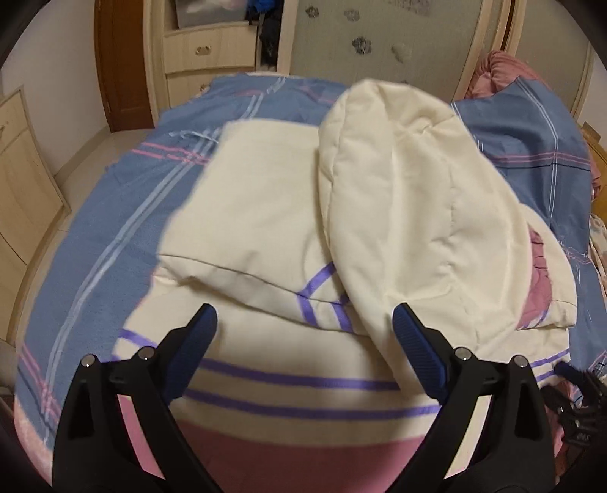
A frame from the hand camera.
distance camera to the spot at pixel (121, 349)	10 cm.
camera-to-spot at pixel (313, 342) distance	13 cm.
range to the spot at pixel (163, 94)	77 cm.
